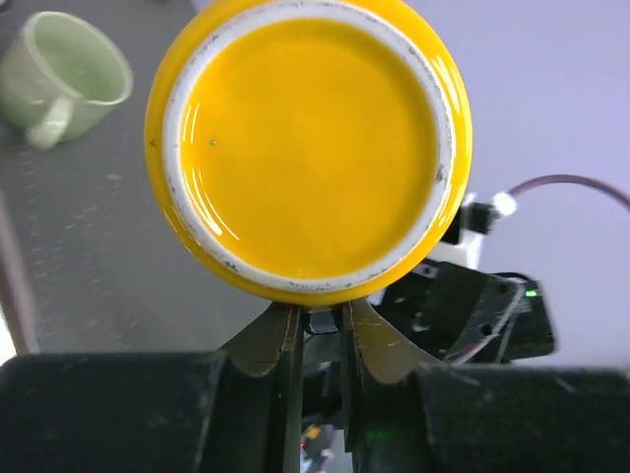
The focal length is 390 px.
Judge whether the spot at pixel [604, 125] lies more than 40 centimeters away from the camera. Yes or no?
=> Yes
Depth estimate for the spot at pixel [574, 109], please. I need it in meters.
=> 0.559 meters
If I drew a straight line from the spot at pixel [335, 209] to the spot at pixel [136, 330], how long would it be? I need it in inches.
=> 14.3 inches
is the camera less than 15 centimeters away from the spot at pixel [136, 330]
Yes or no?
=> No
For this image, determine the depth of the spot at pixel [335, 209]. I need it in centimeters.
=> 9.3 centimeters
